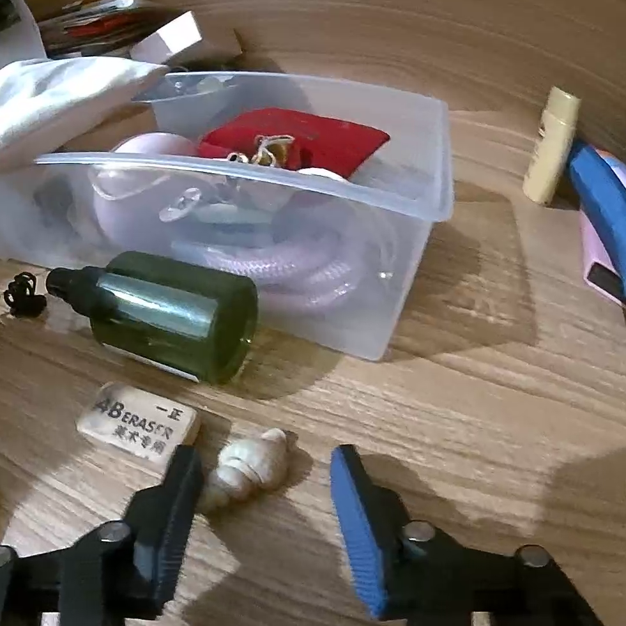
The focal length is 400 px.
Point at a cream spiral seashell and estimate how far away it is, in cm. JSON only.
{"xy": [250, 469], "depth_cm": 11.9}
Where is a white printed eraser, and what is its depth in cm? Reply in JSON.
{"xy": [139, 428], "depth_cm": 12.7}
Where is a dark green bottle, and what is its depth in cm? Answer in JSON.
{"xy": [173, 319], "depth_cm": 12.7}
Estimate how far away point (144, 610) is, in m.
0.061
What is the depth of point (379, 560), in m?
0.068
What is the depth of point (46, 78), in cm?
13.5
